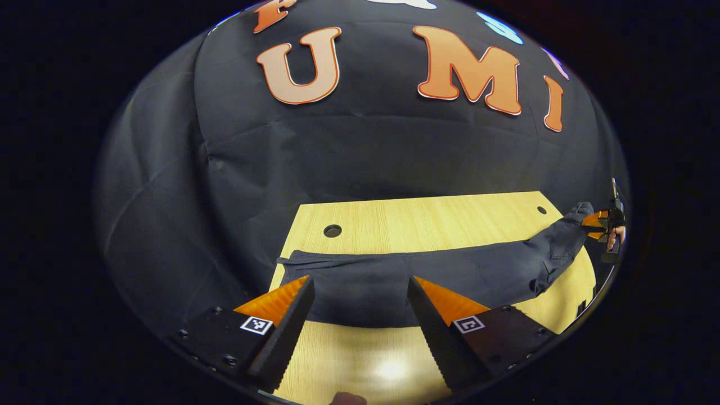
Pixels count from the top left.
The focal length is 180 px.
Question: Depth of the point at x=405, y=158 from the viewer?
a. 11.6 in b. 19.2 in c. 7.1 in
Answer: b. 19.2 in

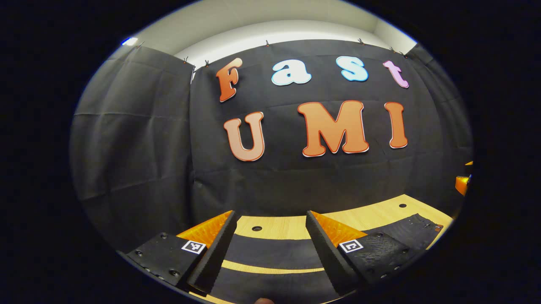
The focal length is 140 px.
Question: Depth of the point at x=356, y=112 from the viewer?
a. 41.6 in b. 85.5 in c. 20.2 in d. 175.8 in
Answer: c. 20.2 in

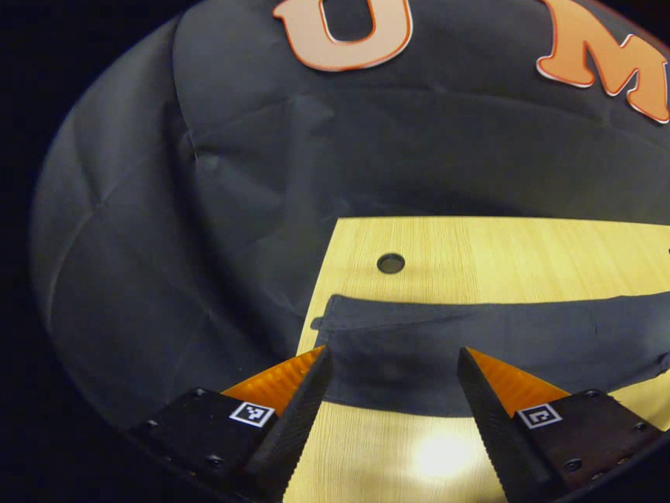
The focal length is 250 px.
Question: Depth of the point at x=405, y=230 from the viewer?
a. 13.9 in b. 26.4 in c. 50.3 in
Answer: a. 13.9 in

